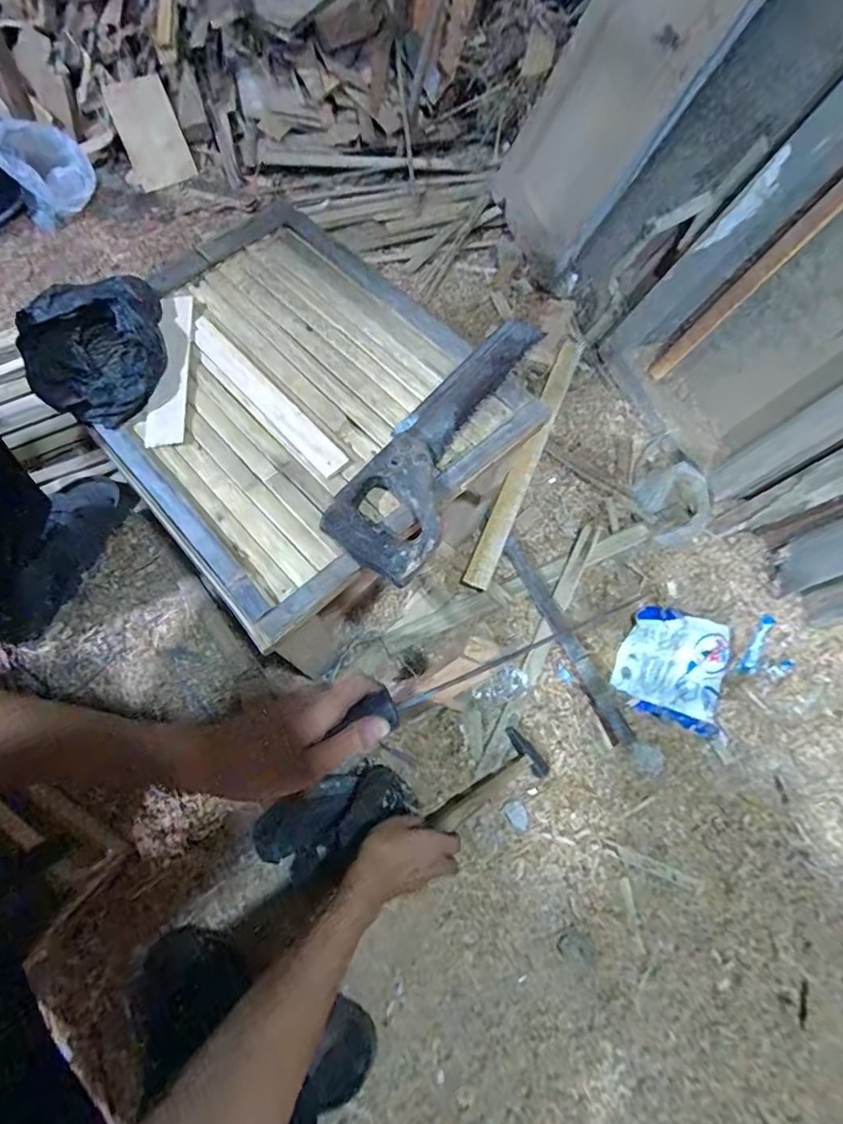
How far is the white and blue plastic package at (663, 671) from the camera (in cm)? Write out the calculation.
Edge pixels: (616, 654), (723, 683)
Actual span ~ 15.7 cm
Span in pixels = sqrt((723 - 616)**2 + (683 - 654)**2) = 111 px
Focal length ~ 540 px
Depth = focal length * actual span / span in pixels = 540 * 15.7 / 111 = 76.4 cm
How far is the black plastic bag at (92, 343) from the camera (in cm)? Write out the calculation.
Edge pixels: (112, 276), (112, 430)
Actual span ~ 14.9 cm
Span in pixels = 430 - 276 = 154 px
Depth = focal length * actual span / span in pixels = 540 * 14.9 / 154 = 52.2 cm
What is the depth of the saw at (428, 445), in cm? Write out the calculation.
Edge pixels: (540, 331), (345, 551)
Actual span ~ 26.9 cm
Span in pixels = sqrt((540 - 345)**2 + (551 - 331)**2) = 294 px
Depth = focal length * actual span / span in pixels = 540 * 26.9 / 294 = 49.4 cm
